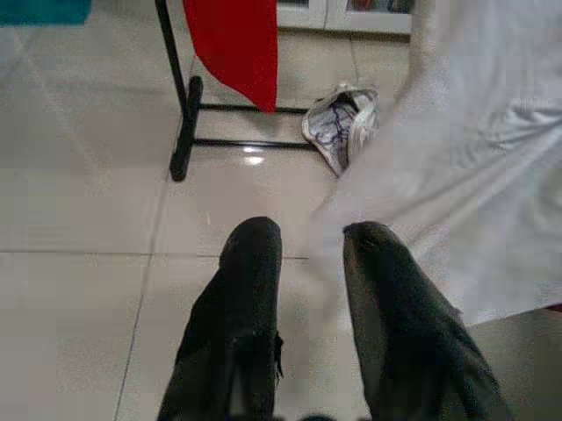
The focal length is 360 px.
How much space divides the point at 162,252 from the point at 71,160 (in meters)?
0.347

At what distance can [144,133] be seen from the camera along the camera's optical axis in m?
0.897

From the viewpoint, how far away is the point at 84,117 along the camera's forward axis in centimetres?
92.0

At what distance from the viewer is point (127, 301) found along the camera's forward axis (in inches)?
27.47

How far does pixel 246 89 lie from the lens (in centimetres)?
77.5

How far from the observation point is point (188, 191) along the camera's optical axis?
817 millimetres

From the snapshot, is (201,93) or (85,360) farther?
(201,93)

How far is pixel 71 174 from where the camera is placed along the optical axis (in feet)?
2.761

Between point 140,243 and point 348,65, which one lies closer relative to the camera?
point 140,243

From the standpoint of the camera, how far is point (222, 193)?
2.681 feet

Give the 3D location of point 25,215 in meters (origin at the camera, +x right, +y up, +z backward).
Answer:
(-0.581, -0.013, -0.801)

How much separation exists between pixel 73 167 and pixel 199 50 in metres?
0.410

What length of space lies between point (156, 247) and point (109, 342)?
0.197 m

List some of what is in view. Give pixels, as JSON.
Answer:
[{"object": "shirt", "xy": [474, 175]}]

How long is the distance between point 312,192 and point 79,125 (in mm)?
614

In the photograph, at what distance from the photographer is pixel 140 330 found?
669 millimetres

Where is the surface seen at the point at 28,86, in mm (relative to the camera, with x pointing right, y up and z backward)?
(-691, 335, -968)
